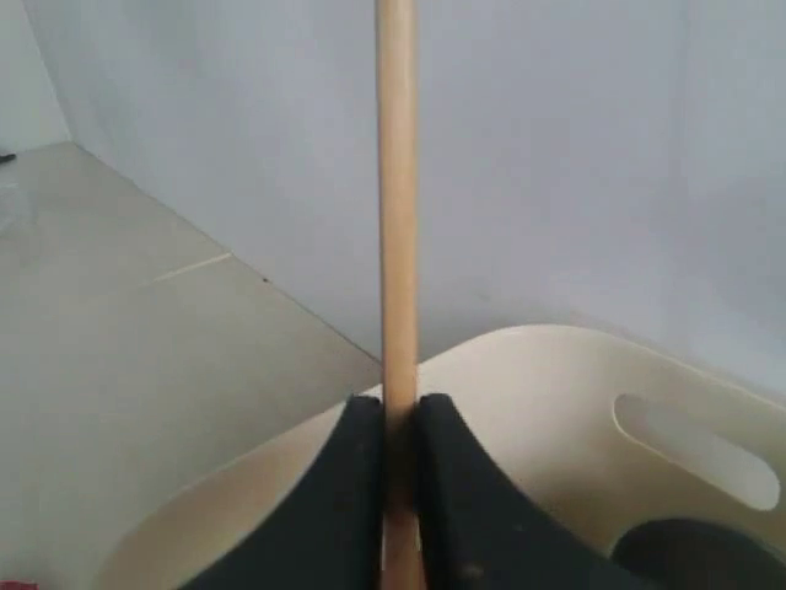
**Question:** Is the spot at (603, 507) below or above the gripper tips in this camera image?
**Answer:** below

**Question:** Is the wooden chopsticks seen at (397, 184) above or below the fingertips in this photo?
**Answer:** above

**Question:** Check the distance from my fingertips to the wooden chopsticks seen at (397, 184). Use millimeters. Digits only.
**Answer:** 51

